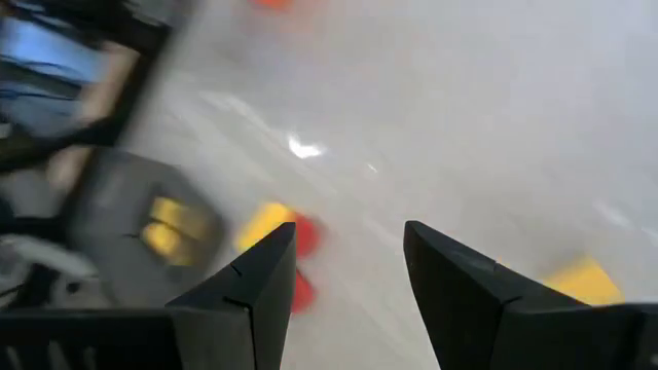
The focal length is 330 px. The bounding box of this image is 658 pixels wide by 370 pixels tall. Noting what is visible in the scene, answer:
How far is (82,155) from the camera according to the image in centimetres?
58.9

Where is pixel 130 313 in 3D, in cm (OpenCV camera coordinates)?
(-2.0, 1.4, 3.4)

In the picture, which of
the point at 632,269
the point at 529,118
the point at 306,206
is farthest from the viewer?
the point at 306,206

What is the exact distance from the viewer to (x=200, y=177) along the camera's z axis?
1.537 ft

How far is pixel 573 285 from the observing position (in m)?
0.237

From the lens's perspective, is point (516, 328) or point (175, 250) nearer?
point (516, 328)

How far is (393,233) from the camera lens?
12.44 inches

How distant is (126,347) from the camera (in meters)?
0.033

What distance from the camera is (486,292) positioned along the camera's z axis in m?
0.063

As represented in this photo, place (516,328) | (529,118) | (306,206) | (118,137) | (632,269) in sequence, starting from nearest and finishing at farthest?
(516,328) < (632,269) < (529,118) < (306,206) < (118,137)

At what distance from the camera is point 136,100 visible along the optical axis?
0.553 meters

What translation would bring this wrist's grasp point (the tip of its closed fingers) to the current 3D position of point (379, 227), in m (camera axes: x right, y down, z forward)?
(0.041, 0.026, 0.214)

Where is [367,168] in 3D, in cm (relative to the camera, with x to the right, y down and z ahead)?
(4.1, -1.3, 33.8)

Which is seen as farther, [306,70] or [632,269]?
[306,70]

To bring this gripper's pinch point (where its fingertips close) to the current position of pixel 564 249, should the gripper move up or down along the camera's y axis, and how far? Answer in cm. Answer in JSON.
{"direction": "down", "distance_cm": 3.2}

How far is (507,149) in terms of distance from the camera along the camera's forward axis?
0.902 feet

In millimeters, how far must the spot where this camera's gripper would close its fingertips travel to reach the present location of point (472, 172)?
213

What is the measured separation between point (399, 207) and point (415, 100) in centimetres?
10.4

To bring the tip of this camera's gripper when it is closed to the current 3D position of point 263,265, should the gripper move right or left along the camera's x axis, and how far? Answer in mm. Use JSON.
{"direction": "left", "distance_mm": 24}

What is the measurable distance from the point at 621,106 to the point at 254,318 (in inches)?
11.86

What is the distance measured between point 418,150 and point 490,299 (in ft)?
0.864

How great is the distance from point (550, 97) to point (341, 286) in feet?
0.819

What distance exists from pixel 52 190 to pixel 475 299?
797mm

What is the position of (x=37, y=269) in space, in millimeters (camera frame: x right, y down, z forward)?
(-544, 167, 617)

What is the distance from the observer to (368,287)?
321mm

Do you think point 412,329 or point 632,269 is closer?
point 632,269

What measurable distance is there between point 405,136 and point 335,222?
0.370 ft
